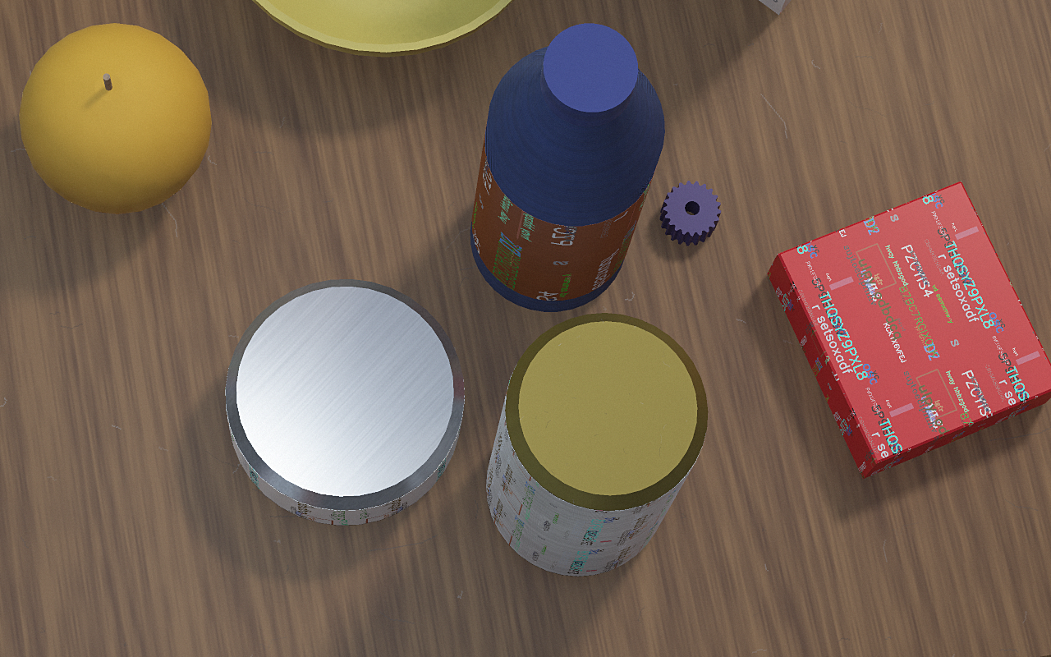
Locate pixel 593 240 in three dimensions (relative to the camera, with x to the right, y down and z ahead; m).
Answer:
(0.023, -0.030, 0.914)

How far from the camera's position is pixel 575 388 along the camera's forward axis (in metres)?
0.860

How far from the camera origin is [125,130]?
36.95 inches

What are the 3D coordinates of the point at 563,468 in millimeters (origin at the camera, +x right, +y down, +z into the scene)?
(12, 45, 853)

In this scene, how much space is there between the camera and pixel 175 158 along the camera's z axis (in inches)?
37.44

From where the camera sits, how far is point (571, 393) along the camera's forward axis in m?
0.860

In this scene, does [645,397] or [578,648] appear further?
[578,648]

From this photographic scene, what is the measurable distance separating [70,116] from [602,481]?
0.784 feet

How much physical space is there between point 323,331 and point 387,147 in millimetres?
93

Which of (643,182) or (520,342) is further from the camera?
(520,342)

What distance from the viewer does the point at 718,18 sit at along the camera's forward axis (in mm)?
1032

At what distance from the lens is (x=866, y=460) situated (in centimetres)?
97.0

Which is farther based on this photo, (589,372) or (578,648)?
(578,648)

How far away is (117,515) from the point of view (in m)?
0.962

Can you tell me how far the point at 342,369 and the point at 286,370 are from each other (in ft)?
0.065

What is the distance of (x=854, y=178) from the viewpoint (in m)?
1.017

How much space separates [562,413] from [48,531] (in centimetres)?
21.5

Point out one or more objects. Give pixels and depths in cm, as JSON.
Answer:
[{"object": "bottle", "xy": [565, 170], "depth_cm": 86.6}, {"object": "box", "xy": [912, 328], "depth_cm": 97.4}]
